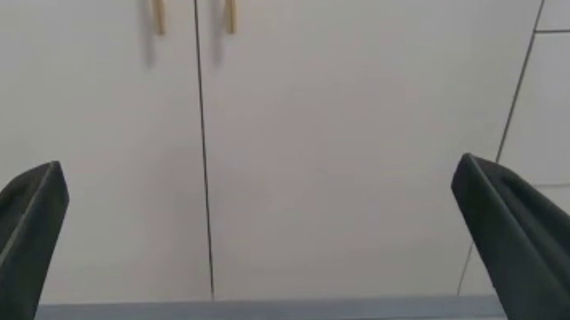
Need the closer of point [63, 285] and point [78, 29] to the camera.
Looks like point [78, 29].
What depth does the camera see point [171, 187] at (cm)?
The depth is 69 cm.
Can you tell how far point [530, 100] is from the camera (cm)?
It's roughly 68 cm from the lens.
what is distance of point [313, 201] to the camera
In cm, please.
Somewhere near 73 cm.
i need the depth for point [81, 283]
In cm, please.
It's 77 cm away.
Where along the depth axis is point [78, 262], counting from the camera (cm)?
Depth: 74 cm.
